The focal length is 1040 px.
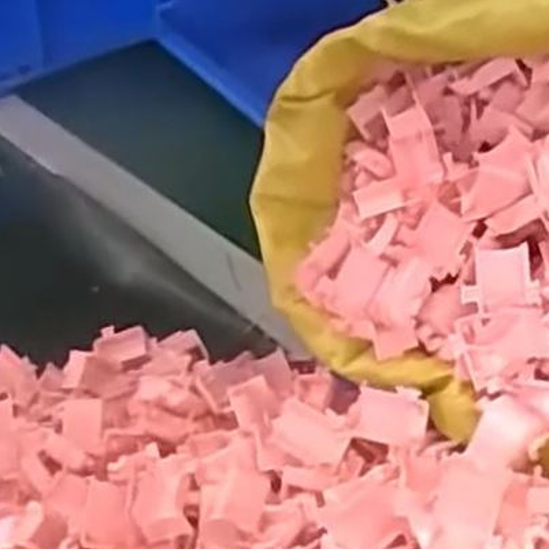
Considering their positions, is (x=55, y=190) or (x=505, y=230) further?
(x=55, y=190)

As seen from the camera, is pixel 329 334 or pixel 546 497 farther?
pixel 329 334

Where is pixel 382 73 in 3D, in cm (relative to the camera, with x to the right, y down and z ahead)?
(5.0, -9.3, 48.1)

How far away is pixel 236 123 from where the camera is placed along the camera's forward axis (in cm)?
81.3

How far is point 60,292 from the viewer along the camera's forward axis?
66.5 centimetres

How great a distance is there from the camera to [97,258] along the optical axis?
0.677m

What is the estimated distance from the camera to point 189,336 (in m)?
0.580

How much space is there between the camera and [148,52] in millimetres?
885

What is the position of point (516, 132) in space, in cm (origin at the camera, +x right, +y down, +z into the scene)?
(10.2, -6.0, 43.9)

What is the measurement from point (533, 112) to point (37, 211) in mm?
399

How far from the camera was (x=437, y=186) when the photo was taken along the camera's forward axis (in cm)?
46.0

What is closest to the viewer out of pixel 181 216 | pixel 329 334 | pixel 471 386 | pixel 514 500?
pixel 514 500

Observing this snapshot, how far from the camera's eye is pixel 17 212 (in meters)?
0.729

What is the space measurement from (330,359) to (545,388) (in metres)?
0.098

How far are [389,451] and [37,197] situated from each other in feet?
1.326

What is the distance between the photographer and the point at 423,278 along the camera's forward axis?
438 mm

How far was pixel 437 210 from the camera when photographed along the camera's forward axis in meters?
0.448

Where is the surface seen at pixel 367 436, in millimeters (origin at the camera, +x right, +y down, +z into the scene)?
(38, 66, 436)

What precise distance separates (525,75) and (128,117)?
0.475 meters

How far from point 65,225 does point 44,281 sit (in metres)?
0.054

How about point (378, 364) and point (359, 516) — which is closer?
point (359, 516)

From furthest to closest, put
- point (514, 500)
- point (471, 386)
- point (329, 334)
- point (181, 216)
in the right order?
point (181, 216), point (329, 334), point (471, 386), point (514, 500)

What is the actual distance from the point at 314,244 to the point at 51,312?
10.14 inches
